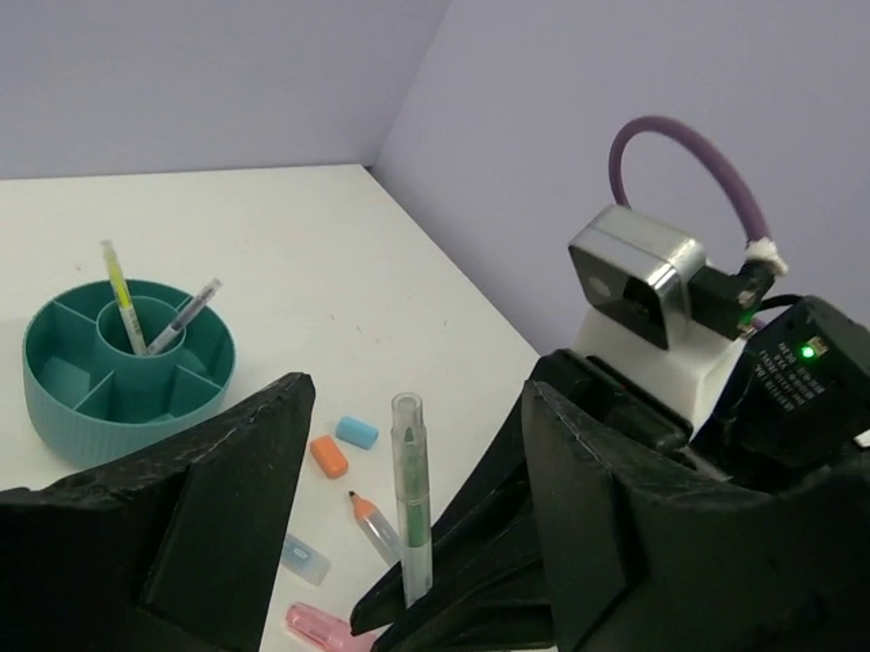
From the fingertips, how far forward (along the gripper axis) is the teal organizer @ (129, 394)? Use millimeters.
about 140 mm

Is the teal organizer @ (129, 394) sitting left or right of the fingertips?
left

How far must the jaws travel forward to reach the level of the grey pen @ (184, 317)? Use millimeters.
about 185 mm

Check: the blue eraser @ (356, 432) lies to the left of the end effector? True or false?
true

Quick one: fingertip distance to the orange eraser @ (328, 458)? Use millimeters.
about 402 mm

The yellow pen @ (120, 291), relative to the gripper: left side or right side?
left

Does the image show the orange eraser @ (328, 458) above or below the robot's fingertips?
below

